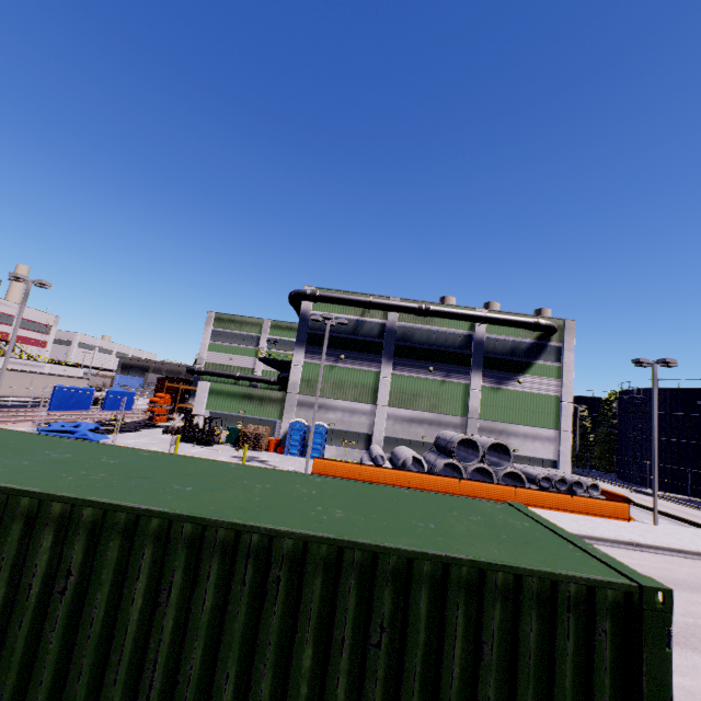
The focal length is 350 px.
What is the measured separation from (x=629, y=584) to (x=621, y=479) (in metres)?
59.0

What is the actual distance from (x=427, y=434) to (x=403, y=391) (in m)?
4.21

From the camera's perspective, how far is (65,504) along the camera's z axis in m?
2.59

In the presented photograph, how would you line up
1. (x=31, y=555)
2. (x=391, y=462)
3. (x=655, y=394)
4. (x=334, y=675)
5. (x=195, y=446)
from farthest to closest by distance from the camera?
(x=391, y=462)
(x=195, y=446)
(x=655, y=394)
(x=31, y=555)
(x=334, y=675)

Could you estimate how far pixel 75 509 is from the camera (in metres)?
2.56

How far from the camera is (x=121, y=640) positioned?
7.89 feet

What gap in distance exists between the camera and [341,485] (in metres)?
4.20

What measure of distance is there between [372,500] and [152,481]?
2.17 m

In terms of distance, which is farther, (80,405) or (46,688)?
(80,405)

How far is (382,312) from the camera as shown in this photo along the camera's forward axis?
32.4m

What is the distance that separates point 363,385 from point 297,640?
29036mm

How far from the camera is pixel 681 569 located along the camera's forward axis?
1429 centimetres

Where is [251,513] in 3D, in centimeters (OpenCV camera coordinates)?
(-78, 129, 278)

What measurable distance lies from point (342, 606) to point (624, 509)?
25.6m

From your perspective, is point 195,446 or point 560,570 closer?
point 560,570

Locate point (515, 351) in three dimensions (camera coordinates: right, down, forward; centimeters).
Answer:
(1498, 5, 3184)

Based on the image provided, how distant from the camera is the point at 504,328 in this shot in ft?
105

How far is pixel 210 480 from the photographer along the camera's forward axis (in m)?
3.61

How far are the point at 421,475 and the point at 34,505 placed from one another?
68.1ft

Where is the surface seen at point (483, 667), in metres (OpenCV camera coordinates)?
(0.89, 2.11, 2.33)

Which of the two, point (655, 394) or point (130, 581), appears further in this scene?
point (655, 394)

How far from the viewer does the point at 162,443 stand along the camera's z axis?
26297 mm

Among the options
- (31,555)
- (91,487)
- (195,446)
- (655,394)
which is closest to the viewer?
(31,555)
